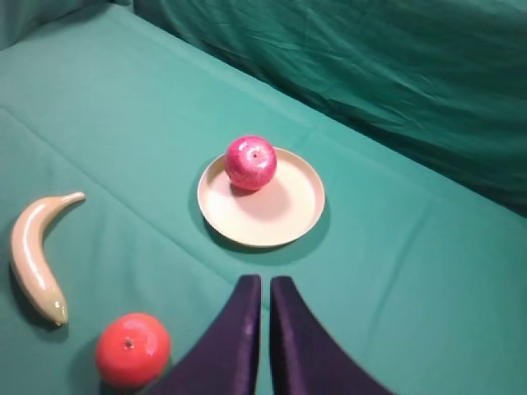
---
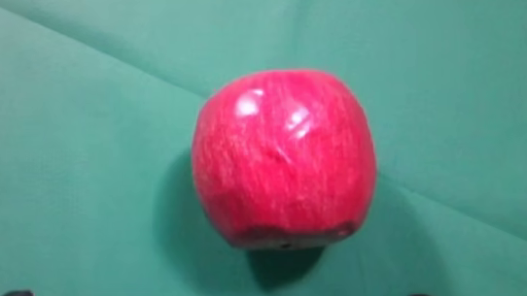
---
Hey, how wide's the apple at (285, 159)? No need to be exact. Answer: Somewhere near 7cm.
